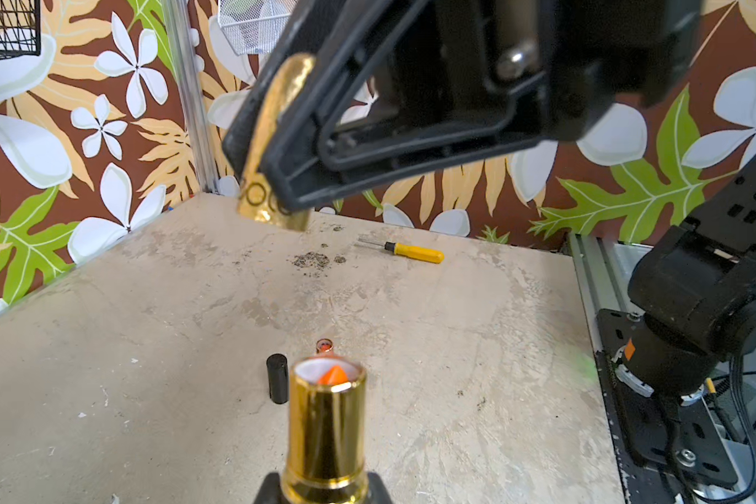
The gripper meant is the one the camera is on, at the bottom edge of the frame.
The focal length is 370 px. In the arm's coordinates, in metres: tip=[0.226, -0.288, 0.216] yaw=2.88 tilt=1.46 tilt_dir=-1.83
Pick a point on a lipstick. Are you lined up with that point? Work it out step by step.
Lipstick: pixel (325, 435)
Going straight down, the gripper lands at: (326, 494)
Error right in the picture ≈ 0.001 m
Error up in the picture ≈ -0.007 m, after correcting for the viewing angle (in raw pixels, the point is above the landing spot)
Picture right, in the arm's axes = (cos(yaw), sin(yaw)) = (cos(2.88), sin(2.88)) = (-0.966, 0.259)
Picture up, in the arm's axes = (-sin(yaw), cos(yaw)) = (-0.259, -0.966)
Move = error right · picture right + error up · picture up = 0.001 · (-0.966, 0.259) + (-0.007) · (-0.259, -0.966) = (0.001, 0.007) m
New position = tip + move = (0.226, -0.288) + (0.001, 0.007) = (0.227, -0.281) m
Distance to move = √(0.001² + 0.007²) = 0.007 m
Lined up (within 0.02 m)? 0.007 < 0.02, so yes
